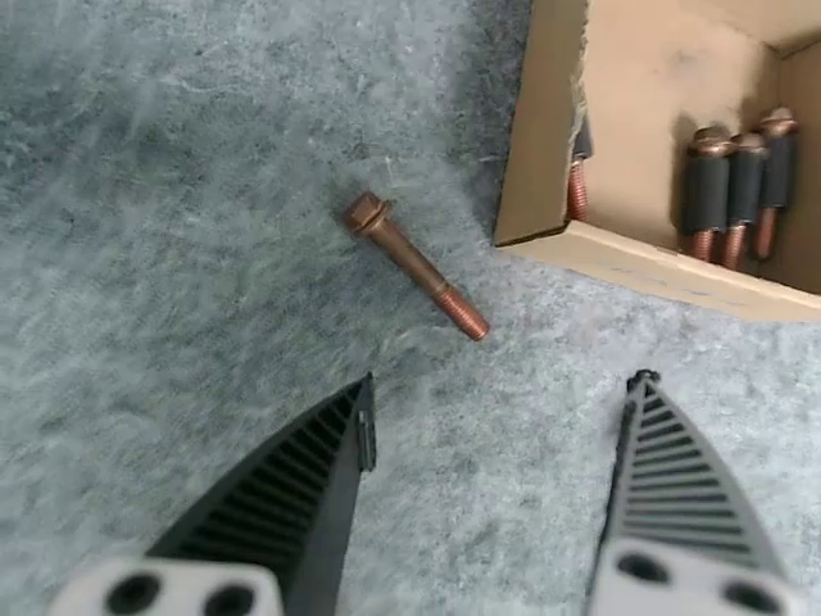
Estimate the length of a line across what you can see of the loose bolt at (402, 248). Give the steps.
Physical size ~ 7.5 cm
Edges: (355, 201), (487, 333)
Size in pixels = sqrt((487 - 355)**2 + (333 - 201)**2) = 187 px
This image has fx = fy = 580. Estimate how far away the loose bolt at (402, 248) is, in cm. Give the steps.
Depth = focal length * physical size / size in pixels = 580 * 7.5 / 187 = 23.3 cm
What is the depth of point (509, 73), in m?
0.253
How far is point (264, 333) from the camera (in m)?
0.211
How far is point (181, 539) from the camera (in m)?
0.081
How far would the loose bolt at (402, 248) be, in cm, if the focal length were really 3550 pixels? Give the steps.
Depth = focal length * physical size / size in pixels = 3550 * 7.5 / 187 = 142.4 cm
